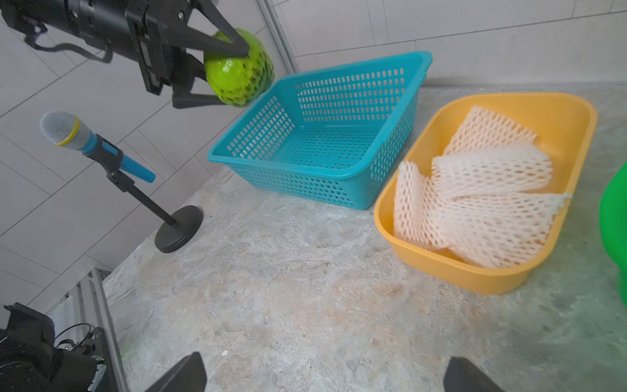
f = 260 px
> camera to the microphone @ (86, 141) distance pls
approx. 45.5 cm
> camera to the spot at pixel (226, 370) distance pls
approx. 31.9 cm
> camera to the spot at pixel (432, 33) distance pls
approx. 50.6 cm
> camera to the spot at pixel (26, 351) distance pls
approx. 32.0 cm
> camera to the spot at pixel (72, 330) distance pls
approx. 51.3 cm
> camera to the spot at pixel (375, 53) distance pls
approx. 61.3 cm
